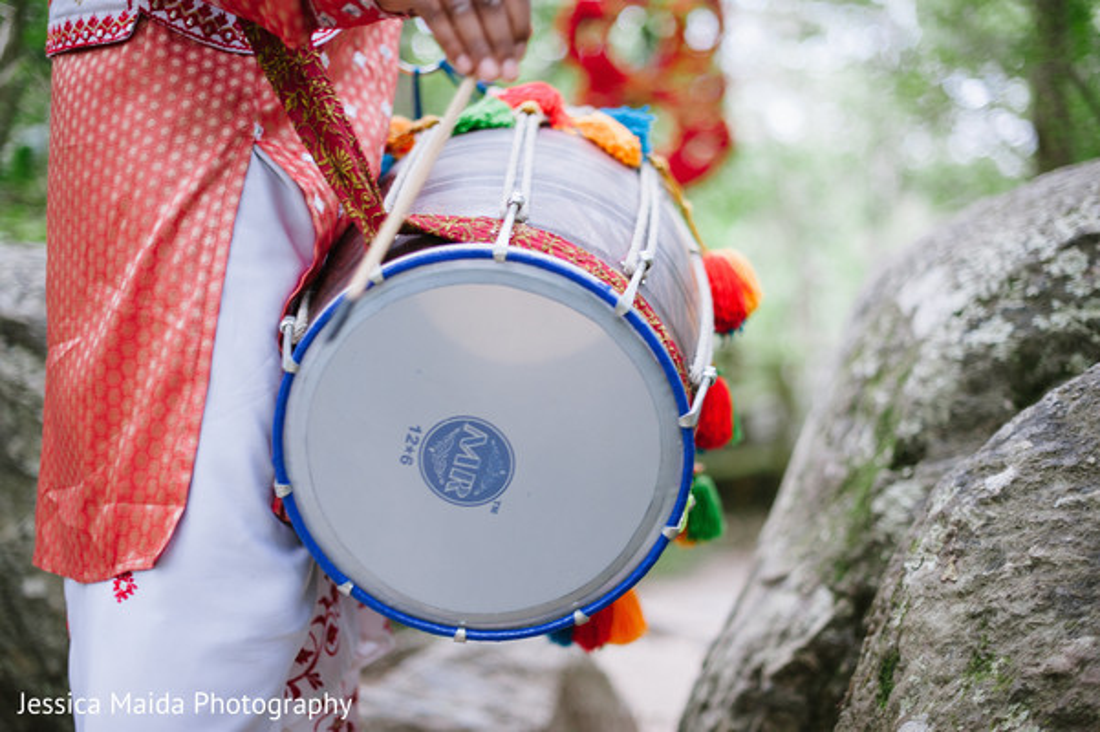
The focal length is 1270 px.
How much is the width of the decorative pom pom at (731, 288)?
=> approximately 0.047m
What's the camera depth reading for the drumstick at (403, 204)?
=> approximately 0.855m
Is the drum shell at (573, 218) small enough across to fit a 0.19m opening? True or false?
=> false
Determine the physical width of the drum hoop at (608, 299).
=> approximately 0.312m
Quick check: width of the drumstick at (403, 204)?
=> approximately 0.012m
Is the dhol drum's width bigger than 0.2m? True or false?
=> true
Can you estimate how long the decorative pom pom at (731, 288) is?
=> approximately 0.077m
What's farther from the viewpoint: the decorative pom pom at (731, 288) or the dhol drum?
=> the decorative pom pom
